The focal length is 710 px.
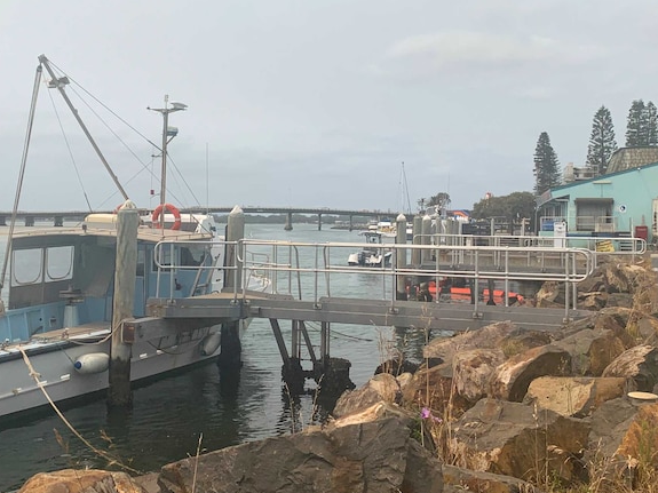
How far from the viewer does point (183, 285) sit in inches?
743

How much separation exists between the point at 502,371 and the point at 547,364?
499 millimetres

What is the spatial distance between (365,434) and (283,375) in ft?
43.1

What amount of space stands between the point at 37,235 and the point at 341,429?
14.0 metres

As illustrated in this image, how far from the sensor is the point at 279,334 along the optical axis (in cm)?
1728

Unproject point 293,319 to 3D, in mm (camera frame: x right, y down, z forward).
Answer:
(-776, 1573, 15423)

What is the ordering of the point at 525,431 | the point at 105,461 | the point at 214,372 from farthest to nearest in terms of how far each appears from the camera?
the point at 214,372
the point at 105,461
the point at 525,431

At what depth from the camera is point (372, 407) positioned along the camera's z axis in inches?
248

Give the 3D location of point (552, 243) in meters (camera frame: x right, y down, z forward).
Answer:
(10.38, -0.18, 34.53)

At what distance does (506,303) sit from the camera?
47.7 feet

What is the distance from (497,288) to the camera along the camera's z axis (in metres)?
27.9

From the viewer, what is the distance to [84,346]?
14.9 metres

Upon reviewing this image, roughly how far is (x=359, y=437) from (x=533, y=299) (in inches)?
770

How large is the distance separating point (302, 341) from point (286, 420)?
387 inches

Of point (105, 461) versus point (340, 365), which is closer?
point (105, 461)

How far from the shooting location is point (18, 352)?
13.4 m

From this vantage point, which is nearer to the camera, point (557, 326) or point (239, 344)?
point (557, 326)

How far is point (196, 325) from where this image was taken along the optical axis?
1730 cm

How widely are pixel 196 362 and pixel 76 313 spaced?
3668 mm

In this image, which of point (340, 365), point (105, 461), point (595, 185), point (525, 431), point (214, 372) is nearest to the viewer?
point (525, 431)

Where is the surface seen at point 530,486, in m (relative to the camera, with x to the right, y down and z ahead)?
(1.26, 1.51, 4.71)

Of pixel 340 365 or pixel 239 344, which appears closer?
pixel 340 365

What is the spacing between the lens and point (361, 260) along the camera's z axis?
2196 inches
